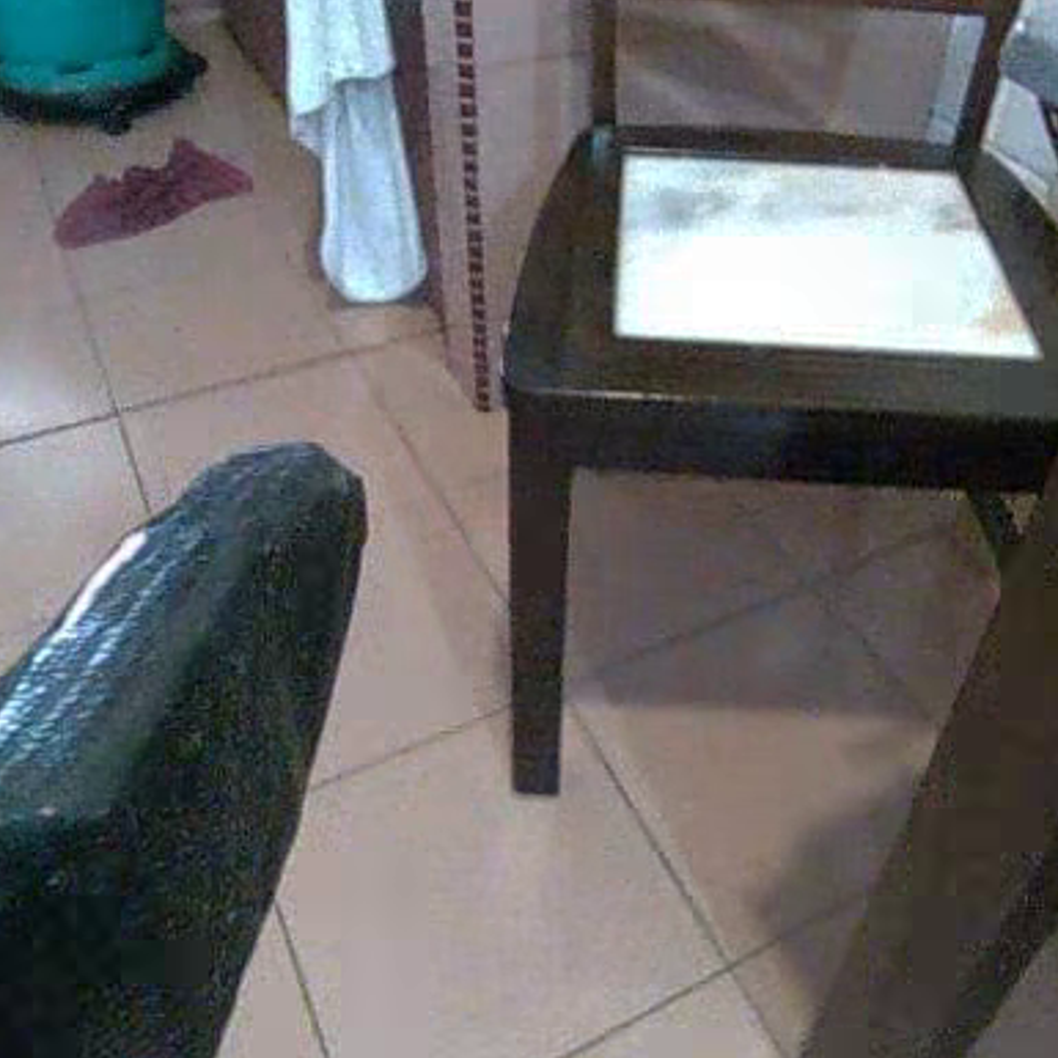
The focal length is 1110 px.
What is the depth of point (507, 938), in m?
0.811
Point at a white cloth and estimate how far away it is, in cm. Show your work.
Pixel: (339, 31)
Edges: (289, 56), (389, 40)
Size in the image = √((389 - 289)² + (56 - 40)²) = 101 px
Actual size ≈ 10.2 cm
Depth = focal length × actual size / size in the image = 1110 × 10.2 / 101 = 112.1 cm
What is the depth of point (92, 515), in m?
1.098
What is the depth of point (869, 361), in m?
0.675
